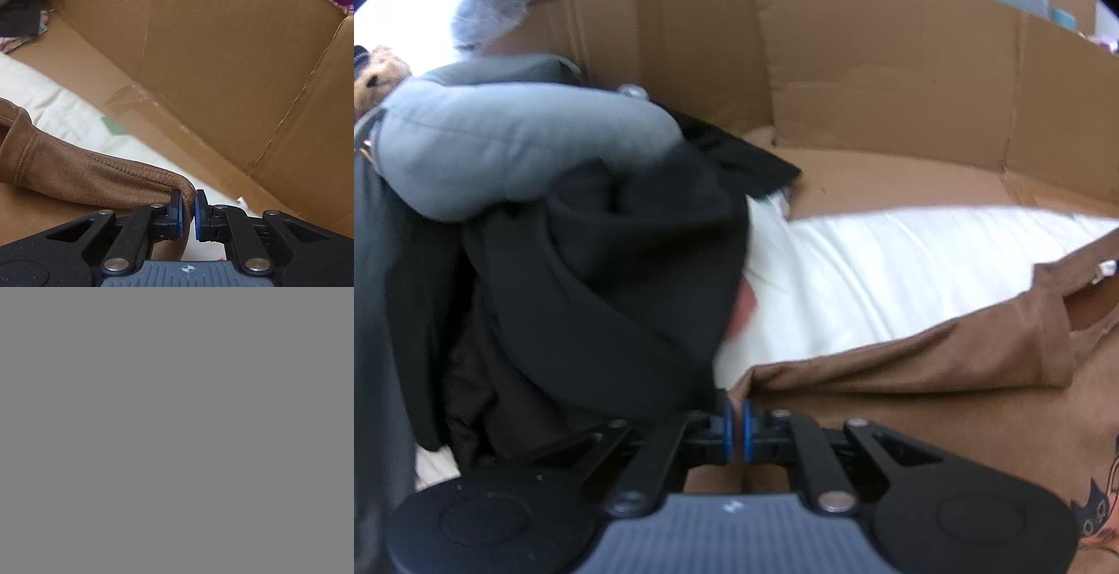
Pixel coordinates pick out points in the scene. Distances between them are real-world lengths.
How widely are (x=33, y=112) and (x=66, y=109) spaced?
4.6 centimetres

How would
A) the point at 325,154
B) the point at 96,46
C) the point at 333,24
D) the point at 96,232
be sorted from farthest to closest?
the point at 96,46
the point at 325,154
the point at 333,24
the point at 96,232

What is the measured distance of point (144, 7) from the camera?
0.868 ft

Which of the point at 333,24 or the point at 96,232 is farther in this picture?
the point at 333,24

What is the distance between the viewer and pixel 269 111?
212mm

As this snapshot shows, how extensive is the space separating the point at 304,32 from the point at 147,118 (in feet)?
0.718

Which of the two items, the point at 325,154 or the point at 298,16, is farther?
the point at 325,154

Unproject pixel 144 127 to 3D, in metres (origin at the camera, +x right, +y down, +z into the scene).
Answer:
(-0.041, -0.020, 0.303)

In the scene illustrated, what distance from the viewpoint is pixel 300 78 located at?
6.74 inches

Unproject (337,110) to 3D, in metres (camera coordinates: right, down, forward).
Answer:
(0.126, -0.025, 0.157)

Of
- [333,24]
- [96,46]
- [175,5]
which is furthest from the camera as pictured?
[96,46]

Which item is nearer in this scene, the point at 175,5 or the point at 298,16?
the point at 298,16

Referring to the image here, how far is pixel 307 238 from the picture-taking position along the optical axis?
0.069 meters

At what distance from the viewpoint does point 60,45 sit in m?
0.397

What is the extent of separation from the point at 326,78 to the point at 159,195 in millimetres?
149

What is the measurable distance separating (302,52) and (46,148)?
0.685ft

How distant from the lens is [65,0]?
1.353 ft

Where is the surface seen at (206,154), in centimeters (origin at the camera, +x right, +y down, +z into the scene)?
(3.6, 1.3, 29.1)

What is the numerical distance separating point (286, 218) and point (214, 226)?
28mm

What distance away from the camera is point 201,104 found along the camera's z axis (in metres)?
0.276

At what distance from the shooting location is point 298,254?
0.187ft

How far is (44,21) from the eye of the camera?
42.8 centimetres

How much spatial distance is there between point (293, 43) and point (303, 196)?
0.159 m
